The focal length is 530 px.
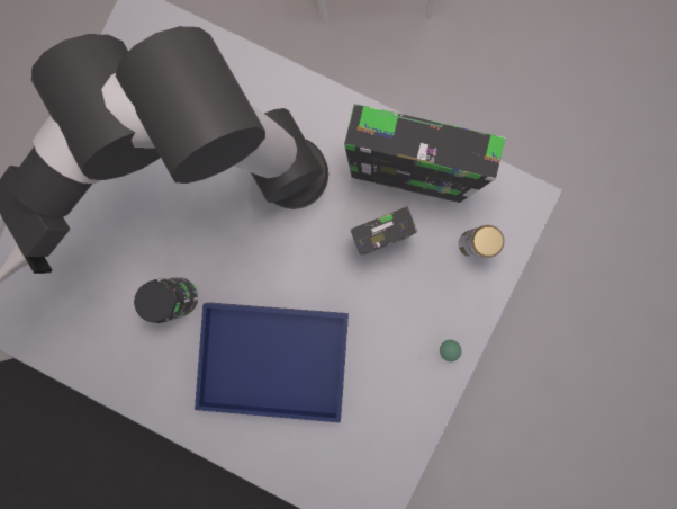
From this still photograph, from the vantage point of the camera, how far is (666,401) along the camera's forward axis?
6.103 ft

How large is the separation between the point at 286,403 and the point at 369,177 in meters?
0.445

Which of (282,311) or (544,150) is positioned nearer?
(282,311)

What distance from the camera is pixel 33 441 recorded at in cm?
102.3

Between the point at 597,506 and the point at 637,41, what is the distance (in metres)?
1.662

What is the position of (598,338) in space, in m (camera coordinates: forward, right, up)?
(1.877, 0.927, -0.298)

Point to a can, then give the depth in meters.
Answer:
[481,242], 0.844 meters

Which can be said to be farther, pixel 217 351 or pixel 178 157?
pixel 217 351

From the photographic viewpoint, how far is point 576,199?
6.197ft

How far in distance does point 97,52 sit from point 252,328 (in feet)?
1.945

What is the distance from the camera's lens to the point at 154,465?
3.741 ft

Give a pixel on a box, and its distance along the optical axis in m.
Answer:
[384,231], 0.817 m

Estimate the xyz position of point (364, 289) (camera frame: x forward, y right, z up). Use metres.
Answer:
(0.988, 0.049, -0.066)

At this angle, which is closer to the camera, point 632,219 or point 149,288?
point 149,288

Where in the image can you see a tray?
(271, 362)

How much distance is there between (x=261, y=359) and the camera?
995 mm

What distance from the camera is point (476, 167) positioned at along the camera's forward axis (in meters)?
0.697

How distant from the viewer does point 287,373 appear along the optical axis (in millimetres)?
992

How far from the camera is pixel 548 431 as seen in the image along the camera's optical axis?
1.883m

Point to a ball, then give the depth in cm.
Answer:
(450, 350), 93.8 cm

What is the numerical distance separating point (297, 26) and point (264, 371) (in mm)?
1436
